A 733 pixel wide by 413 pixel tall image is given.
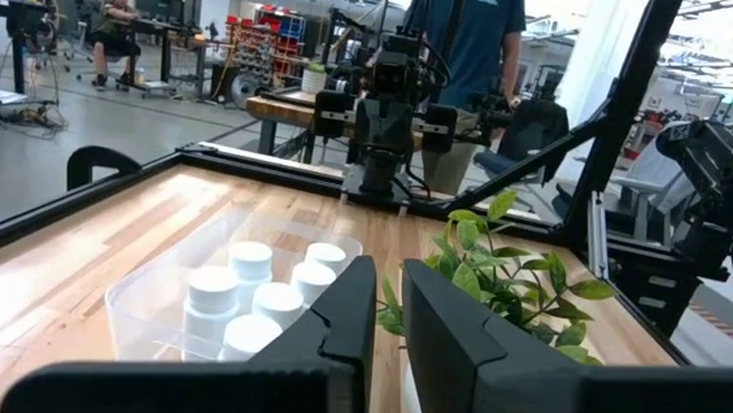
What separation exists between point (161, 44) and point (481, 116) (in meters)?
3.994

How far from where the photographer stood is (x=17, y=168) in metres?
2.658

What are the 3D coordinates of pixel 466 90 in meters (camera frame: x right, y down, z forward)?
(0.395, -0.461, 1.679)

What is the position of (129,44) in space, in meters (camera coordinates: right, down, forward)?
(-2.511, -1.709, 4.341)

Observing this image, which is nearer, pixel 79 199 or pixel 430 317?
pixel 430 317

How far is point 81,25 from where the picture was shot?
4317 millimetres

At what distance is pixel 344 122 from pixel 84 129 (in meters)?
3.529

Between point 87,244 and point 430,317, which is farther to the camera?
point 87,244

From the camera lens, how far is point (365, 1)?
4160 mm

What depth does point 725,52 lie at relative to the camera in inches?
136.96

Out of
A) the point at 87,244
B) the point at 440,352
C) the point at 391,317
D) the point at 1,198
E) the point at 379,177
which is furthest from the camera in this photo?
the point at 1,198

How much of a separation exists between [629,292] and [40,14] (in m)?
4.795

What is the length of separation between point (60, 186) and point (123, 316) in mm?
2904

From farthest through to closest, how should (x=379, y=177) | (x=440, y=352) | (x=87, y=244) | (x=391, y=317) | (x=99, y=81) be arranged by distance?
(x=99, y=81) > (x=379, y=177) > (x=87, y=244) > (x=391, y=317) > (x=440, y=352)

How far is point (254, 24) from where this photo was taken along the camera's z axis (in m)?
4.039

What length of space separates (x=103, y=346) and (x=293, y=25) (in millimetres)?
4140

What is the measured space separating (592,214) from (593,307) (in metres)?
0.226

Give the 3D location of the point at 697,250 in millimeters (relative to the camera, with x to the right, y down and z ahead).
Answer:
(593, 78, 762)

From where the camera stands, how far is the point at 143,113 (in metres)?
4.081

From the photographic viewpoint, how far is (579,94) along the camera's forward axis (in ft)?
11.561

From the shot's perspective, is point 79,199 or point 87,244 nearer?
point 87,244

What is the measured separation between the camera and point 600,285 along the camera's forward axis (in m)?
0.272

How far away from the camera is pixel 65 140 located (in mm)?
3292
